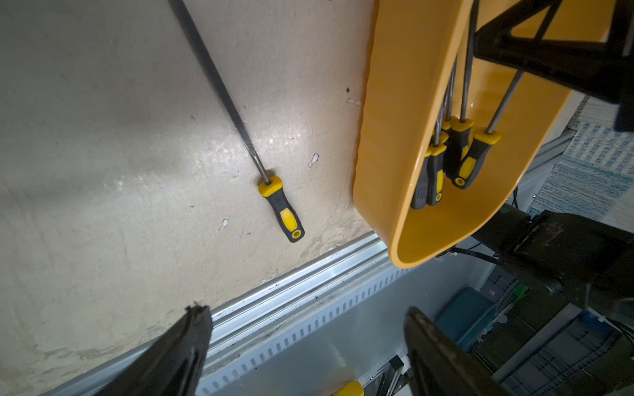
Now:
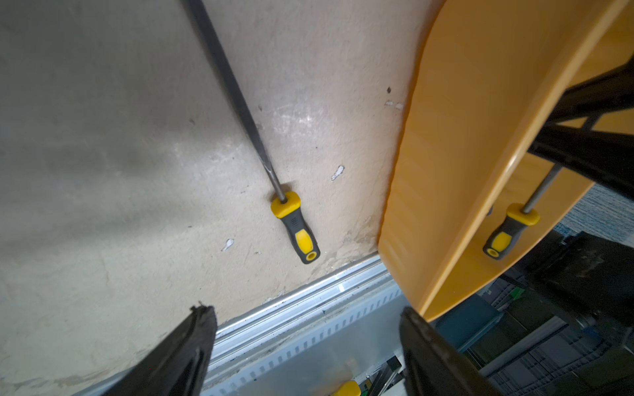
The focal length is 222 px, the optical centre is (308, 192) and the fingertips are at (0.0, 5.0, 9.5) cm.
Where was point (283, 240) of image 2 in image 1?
[272, 221]
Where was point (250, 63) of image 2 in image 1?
[234, 73]
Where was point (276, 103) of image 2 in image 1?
[257, 102]
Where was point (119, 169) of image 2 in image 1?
[138, 156]
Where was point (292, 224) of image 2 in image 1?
[277, 203]
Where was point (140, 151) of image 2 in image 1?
[154, 142]
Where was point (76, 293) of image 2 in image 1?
[100, 264]
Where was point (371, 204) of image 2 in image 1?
[347, 188]
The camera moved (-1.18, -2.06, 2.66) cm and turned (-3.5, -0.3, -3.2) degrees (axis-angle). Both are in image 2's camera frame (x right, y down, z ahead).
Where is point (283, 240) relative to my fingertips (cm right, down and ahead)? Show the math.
In image 1: (272, 221)
Lens distortion: small
With the camera's turn undone = (272, 221) rotated by (3.5, 0.3, 3.2) degrees = (272, 205)
Parallax in y = 205 - 240 = -35 px
Pixels from centre = 205 - 192 = 13 px
Depth = (focal length * move down - pixels from centre * move ahead) / parallax = (222 * (-2.06) - 13 * 2.66) / (-35) = (-457.32 - 34.58) / (-35) = -491.9 / (-35) = 14.1 cm
Right of the camera ~ -1.5 cm
Down from the camera ~ 2.8 cm
Offset = (right, down, depth) - fingertips = (-1.5, 2.8, 14.1) - (0.0, 5.0, 9.5) = (-1.5, -2.2, 4.6) cm
If I closed now, would that point be between the fingertips? no
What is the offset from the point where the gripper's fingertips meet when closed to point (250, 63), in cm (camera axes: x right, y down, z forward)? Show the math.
In image 1: (234, 73)
Lens distortion: small, but non-square pixels can throw off triangulation
Depth ~ 8.5 cm
Right of the camera ~ -2.2 cm
Down from the camera ~ -4.7 cm
Offset = (right, down, depth) - fingertips = (-2.2, -4.7, 8.5) - (0.0, 5.0, 9.5) = (-2.2, -9.7, -1.0) cm
If I closed now, would that point be between the fingertips? no
